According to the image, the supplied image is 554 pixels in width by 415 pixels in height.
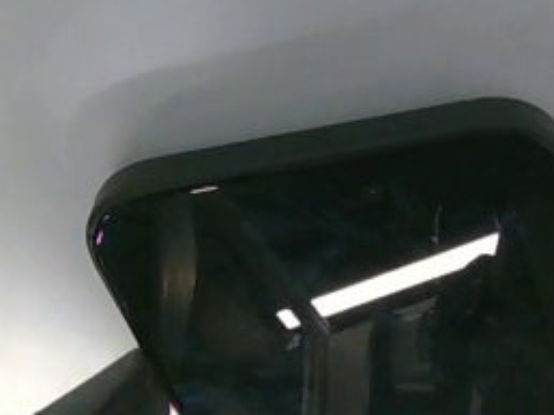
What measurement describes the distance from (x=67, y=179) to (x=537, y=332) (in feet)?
0.259

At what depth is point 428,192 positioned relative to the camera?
0.394 feet

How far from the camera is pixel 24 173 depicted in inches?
5.25

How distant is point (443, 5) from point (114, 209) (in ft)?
0.180

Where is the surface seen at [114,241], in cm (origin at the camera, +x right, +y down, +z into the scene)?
(-2.4, 0.5, 12.9)

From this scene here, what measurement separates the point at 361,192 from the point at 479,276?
2.4cm

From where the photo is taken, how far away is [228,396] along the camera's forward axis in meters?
0.147

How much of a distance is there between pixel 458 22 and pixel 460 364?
0.058 meters

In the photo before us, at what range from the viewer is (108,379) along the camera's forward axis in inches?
5.06

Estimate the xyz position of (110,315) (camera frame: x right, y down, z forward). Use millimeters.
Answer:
(-29, 19, 150)

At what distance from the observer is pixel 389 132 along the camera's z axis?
0.119 metres

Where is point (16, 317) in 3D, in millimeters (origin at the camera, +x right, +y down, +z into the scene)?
(-45, 19, 151)

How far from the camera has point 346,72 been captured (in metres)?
0.121

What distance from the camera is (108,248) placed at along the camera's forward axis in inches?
5.10

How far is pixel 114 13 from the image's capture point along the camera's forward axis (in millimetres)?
118

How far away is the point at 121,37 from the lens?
12.0 cm

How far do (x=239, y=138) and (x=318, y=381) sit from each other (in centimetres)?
4.5

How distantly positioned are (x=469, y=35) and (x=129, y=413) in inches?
2.90
